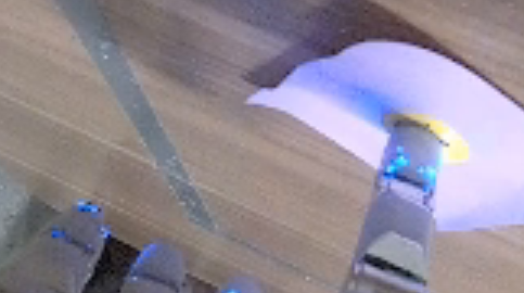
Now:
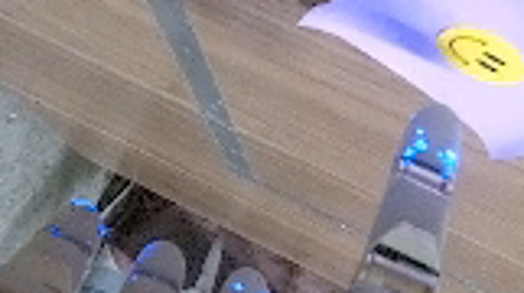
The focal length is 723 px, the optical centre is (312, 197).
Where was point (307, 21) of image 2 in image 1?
[256, 99]
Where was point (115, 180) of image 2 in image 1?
hidden
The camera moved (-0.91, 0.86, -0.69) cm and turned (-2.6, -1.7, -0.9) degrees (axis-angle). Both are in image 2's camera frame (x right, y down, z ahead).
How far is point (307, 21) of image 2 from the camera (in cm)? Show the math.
Match in image 1: (256, 99)
Lens distortion: small, but non-square pixels can throw off triangulation
Depth ≈ 20.5 cm
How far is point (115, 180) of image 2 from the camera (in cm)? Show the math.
Match in image 1: hidden, so can't triangulate
Depth ≈ 72.4 cm
